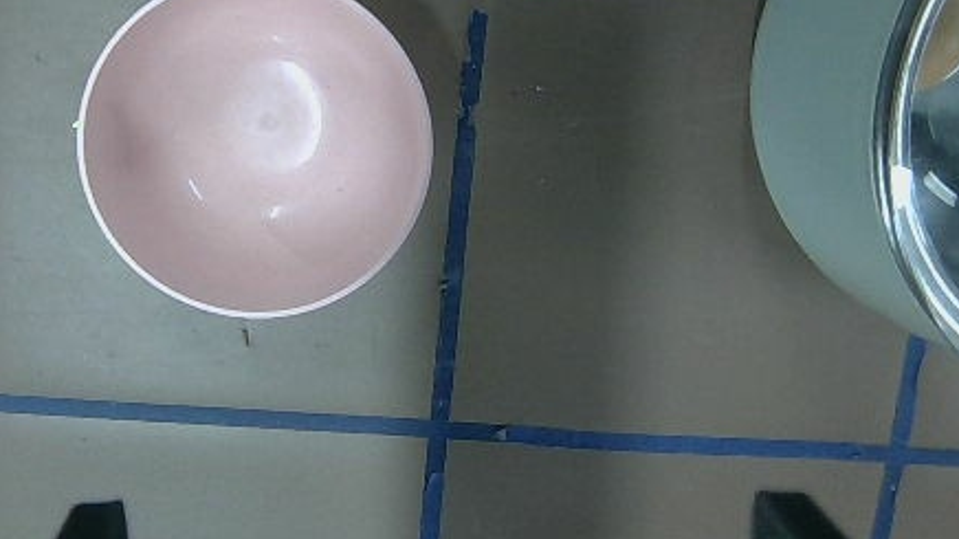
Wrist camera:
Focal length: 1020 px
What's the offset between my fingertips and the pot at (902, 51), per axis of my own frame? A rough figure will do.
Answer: Right by 177 millimeters, up by 73 millimeters and forward by 205 millimeters
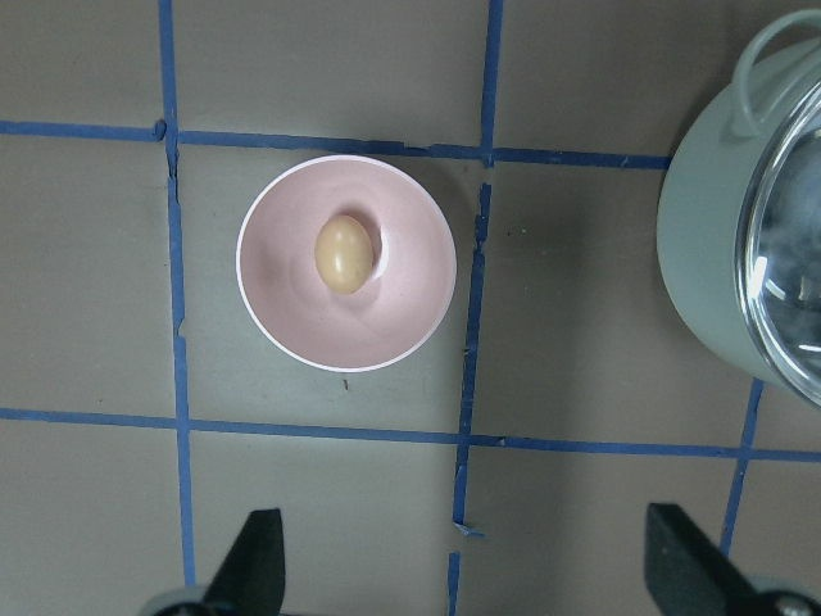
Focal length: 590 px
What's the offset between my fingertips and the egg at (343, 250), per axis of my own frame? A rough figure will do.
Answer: Left by 66 millimeters, up by 69 millimeters and forward by 280 millimeters
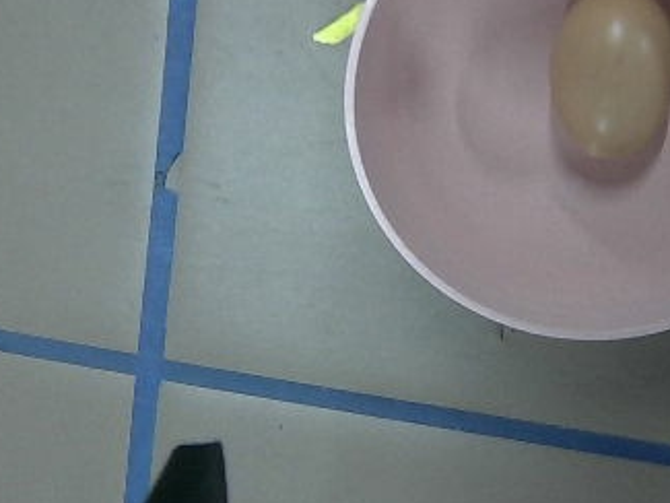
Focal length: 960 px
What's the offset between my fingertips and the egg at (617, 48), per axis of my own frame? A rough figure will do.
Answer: Right by 45 millimeters, up by 64 millimeters and forward by 160 millimeters
